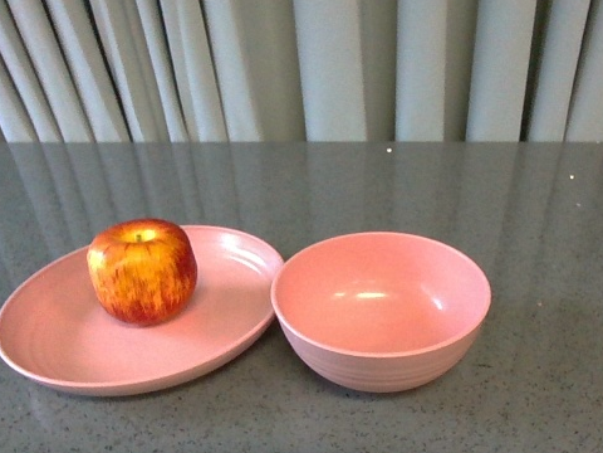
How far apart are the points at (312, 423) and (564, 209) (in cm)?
37.9
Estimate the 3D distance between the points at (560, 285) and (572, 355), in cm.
9.2
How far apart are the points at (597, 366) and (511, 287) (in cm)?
9.6
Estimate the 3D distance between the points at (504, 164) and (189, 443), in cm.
56.5
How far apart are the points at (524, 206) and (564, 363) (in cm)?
26.8
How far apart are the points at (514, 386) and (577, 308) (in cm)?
10.8
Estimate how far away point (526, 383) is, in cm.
31.4
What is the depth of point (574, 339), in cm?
34.8
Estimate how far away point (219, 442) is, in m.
0.275
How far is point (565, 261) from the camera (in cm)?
43.3
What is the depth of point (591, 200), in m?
0.553
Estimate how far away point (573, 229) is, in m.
0.487
